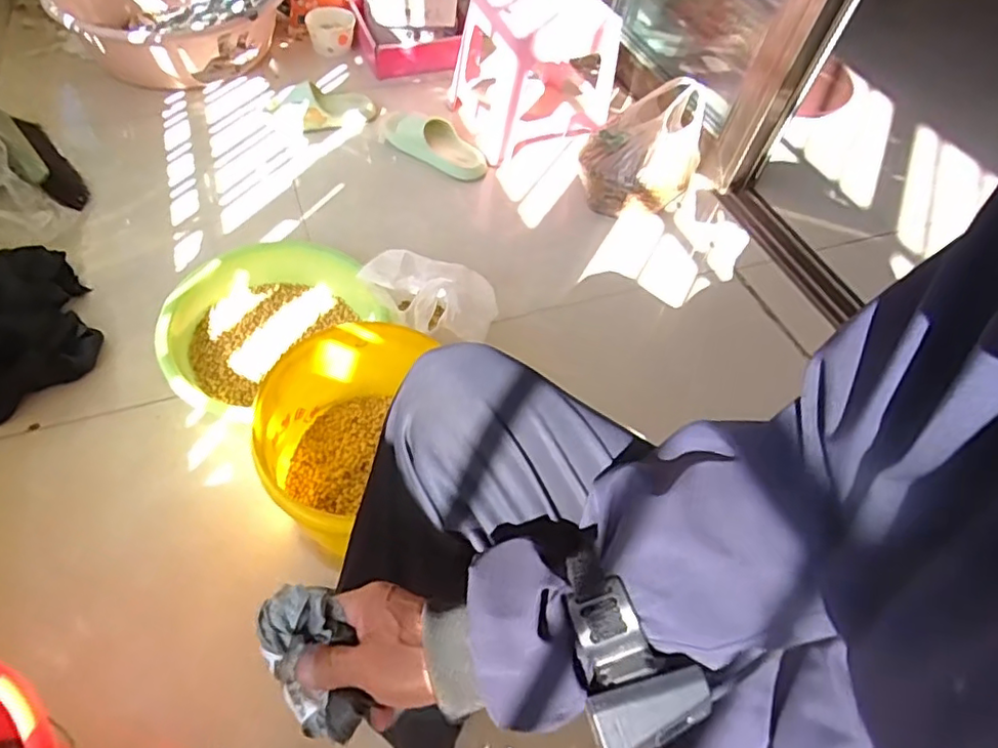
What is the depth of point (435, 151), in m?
1.353
